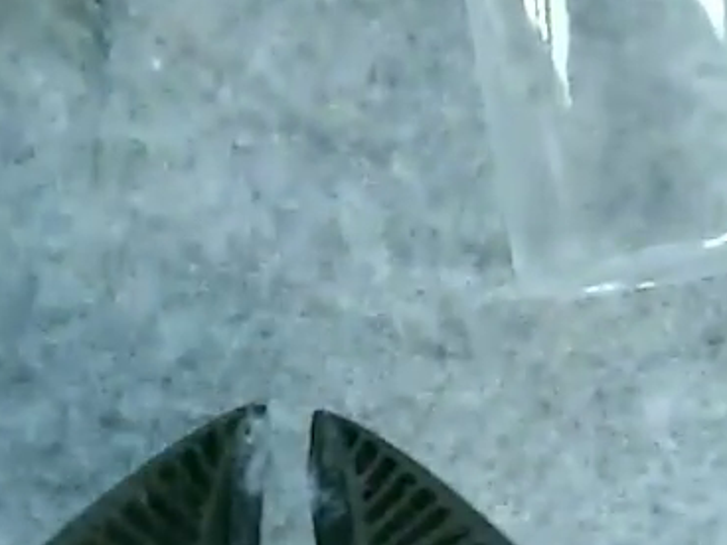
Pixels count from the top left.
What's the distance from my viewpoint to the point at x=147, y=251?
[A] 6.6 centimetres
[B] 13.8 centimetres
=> [B]
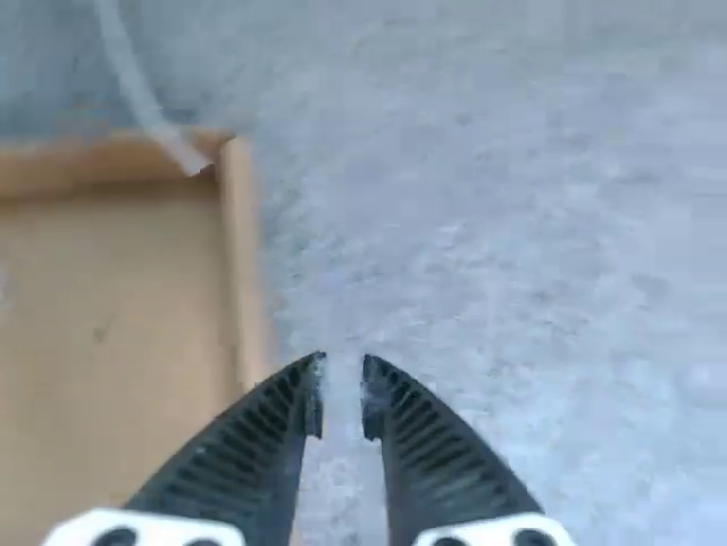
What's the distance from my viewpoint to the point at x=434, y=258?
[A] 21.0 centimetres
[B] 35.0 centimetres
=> [A]
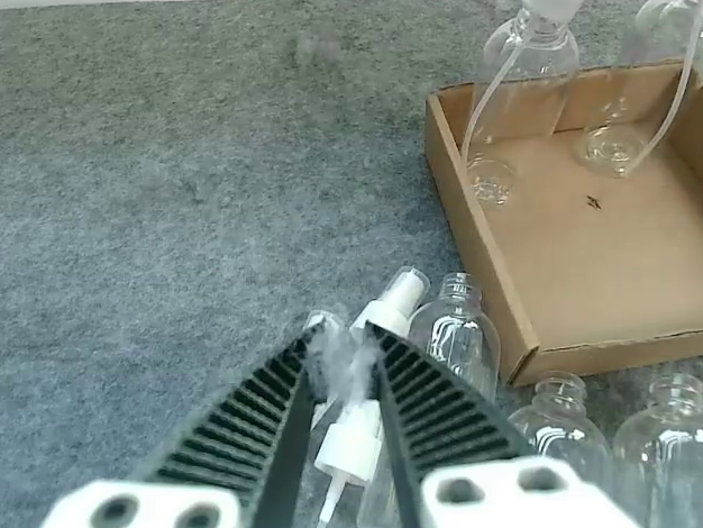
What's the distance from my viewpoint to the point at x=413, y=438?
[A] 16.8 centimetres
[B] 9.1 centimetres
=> [B]
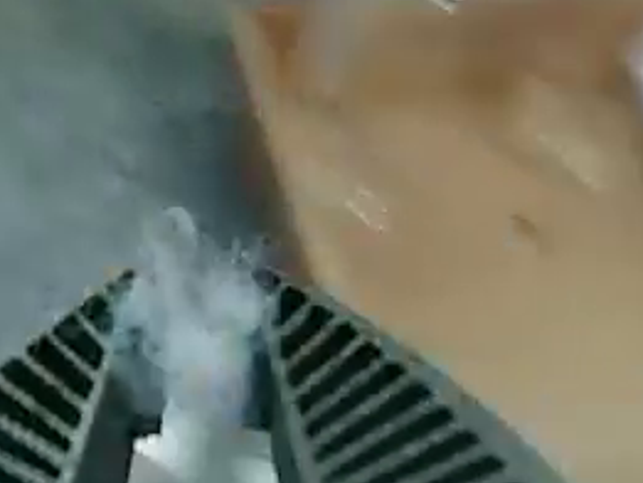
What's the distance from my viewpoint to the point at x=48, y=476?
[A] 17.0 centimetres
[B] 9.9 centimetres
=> [B]
